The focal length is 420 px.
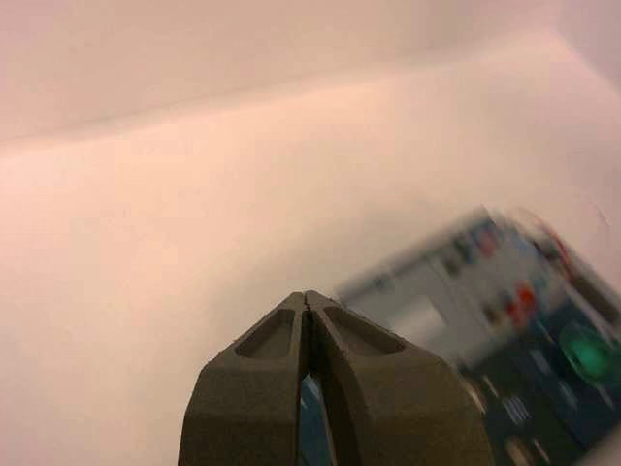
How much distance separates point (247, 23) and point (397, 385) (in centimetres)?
56.1

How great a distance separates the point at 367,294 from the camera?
397mm

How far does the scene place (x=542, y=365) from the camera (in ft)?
1.255

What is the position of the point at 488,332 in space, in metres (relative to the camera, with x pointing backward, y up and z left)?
(-0.392, -0.090, -0.160)

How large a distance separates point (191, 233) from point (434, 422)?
46.2 centimetres

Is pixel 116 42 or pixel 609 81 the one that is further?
pixel 609 81

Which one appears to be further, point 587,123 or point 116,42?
point 587,123

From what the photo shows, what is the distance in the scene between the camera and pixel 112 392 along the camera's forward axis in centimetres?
39.6

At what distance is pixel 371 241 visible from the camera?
20.88 inches

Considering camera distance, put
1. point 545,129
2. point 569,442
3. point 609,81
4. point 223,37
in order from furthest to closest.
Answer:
1. point 609,81
2. point 545,129
3. point 223,37
4. point 569,442

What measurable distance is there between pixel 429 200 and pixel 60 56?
19.29 inches

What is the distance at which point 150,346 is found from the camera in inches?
16.77

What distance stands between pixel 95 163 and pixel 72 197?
0.192 feet

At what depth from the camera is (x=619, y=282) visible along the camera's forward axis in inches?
21.36

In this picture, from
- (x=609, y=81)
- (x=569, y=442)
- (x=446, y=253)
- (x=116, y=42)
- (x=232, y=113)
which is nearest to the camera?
(x=569, y=442)

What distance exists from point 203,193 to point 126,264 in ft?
0.431

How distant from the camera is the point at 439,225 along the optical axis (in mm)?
556

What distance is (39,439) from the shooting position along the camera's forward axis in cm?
36.6

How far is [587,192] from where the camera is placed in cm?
61.9

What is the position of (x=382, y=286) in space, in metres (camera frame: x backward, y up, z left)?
(-0.403, -0.051, -0.067)

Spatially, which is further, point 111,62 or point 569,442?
point 111,62

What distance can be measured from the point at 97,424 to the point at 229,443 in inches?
15.49

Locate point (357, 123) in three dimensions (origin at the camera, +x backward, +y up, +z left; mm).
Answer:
(-637, 163, -69)
